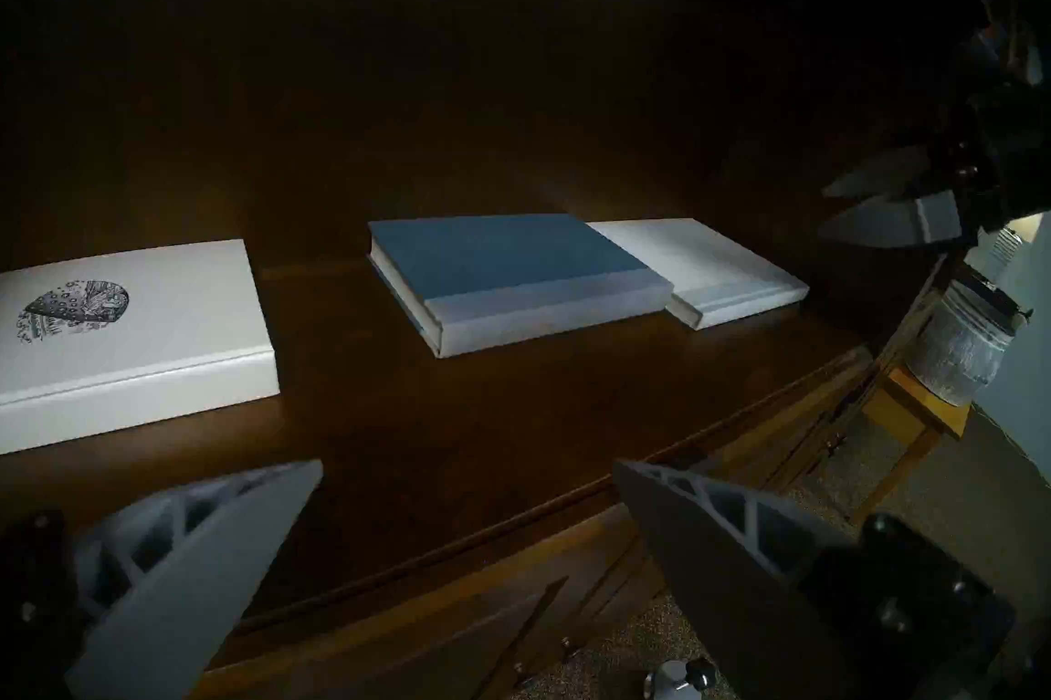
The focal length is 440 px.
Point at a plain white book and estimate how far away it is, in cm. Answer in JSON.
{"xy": [699, 264], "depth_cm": 48.0}
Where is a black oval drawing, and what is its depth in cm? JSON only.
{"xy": [82, 305], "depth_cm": 25.0}
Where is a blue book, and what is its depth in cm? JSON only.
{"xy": [509, 272], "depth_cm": 36.4}
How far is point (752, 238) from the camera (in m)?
0.596
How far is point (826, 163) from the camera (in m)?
0.484
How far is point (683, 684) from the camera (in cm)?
71.5
